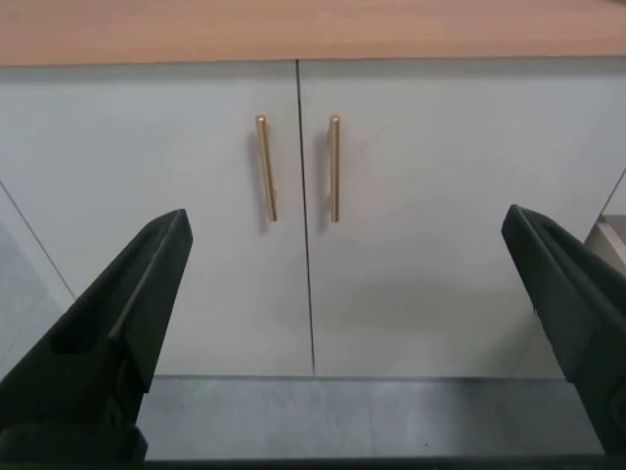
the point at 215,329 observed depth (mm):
729
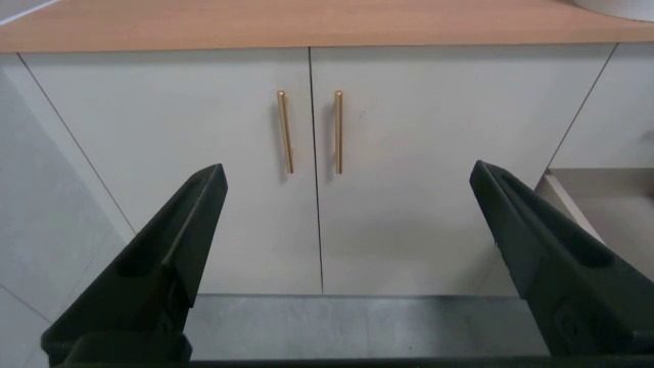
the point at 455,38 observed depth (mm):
387
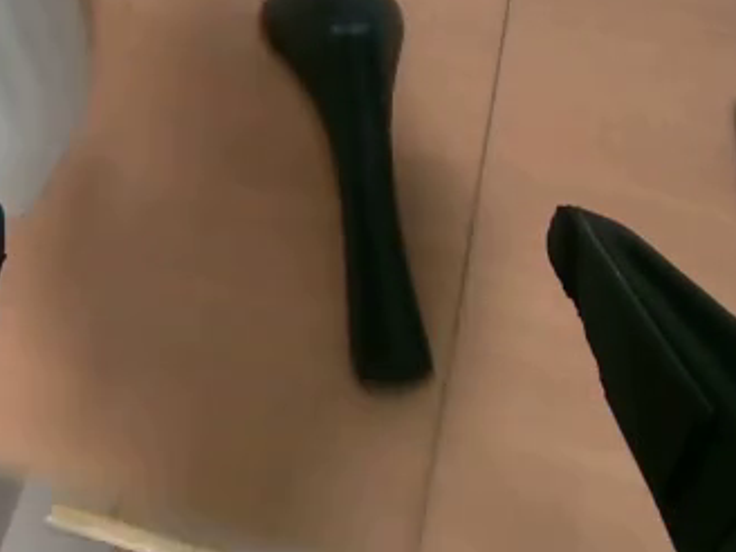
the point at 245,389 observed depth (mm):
211
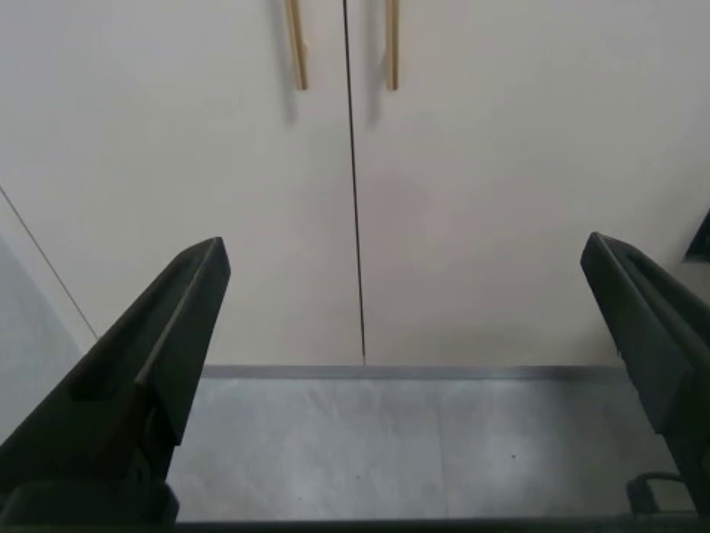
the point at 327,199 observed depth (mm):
500
